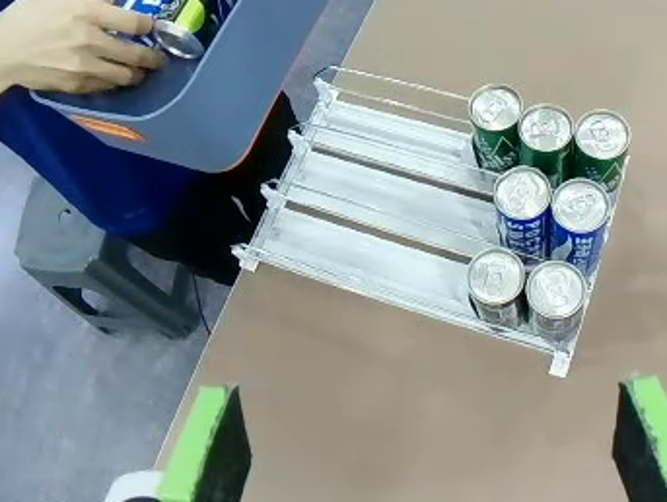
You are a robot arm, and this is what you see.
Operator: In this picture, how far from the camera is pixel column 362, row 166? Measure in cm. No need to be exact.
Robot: About 80 centimetres.
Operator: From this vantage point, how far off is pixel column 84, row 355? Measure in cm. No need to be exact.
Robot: Somewhere near 187 centimetres.
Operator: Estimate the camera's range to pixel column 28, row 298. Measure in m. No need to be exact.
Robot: Roughly 1.98 metres.
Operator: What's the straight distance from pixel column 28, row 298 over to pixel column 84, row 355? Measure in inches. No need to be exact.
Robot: They're about 11 inches apart.
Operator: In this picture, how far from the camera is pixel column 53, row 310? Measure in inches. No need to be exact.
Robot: Looks like 76 inches.
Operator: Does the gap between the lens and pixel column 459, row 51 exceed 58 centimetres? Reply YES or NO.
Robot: YES
